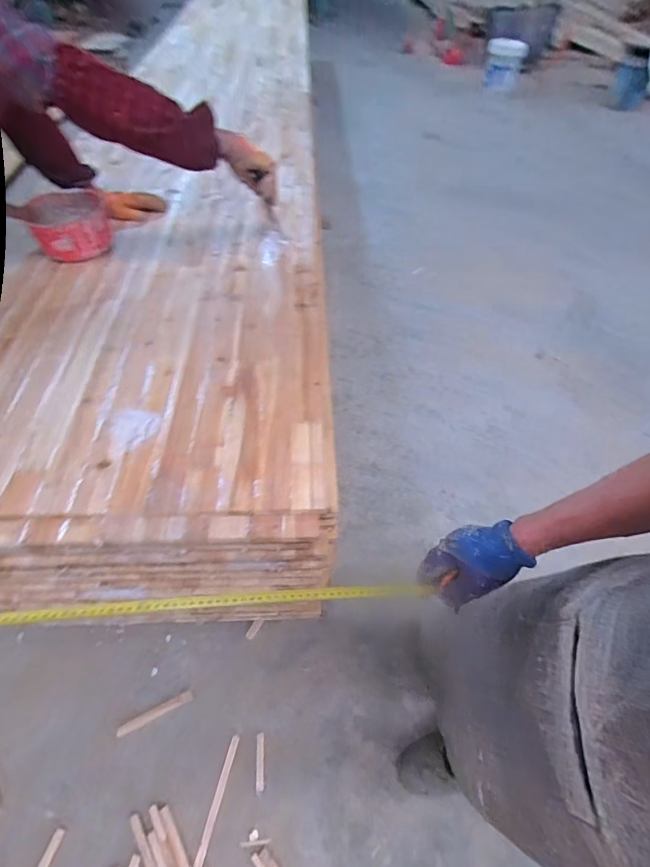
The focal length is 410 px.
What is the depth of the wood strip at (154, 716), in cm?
103.1
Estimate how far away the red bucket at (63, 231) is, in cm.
103.2
